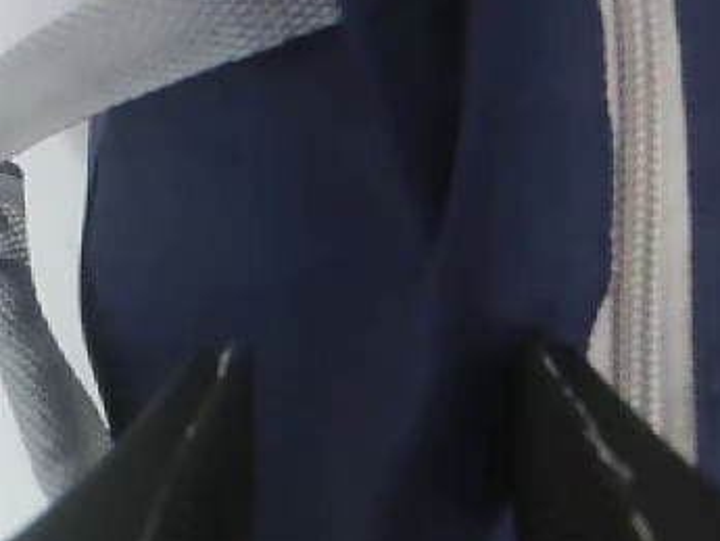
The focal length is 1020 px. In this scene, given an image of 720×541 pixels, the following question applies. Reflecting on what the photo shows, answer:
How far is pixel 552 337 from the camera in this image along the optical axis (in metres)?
0.119

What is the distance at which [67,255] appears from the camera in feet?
1.112

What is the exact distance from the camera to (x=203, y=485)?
0.093 m

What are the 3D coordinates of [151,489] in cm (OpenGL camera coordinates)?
(-1.7, -1.8, -8.7)

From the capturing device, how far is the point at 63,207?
33.7 centimetres

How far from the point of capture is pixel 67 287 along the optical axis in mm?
339

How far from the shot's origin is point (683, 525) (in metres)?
0.083

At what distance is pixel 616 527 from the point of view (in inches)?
3.32

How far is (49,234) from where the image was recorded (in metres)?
0.338

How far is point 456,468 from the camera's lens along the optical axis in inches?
4.68
